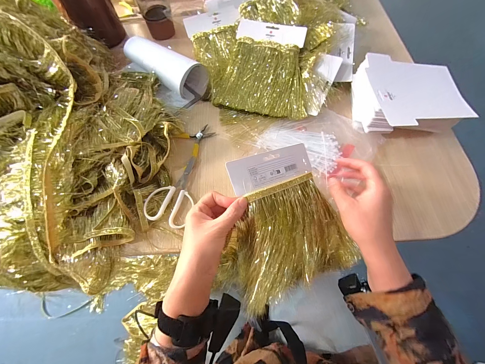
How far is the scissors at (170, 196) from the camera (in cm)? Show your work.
Edges: (195, 159), (168, 222)
Physical span across the line of sight ≈ 13.2 cm
Span in pixels = sqrt((195 - 168)^2 + (222 - 159)^2) = 69 px
Focal length ≈ 220 px
Distance = focal length * physical span / span in pixels = 220 * 13.2 / 69 = 42.1 cm
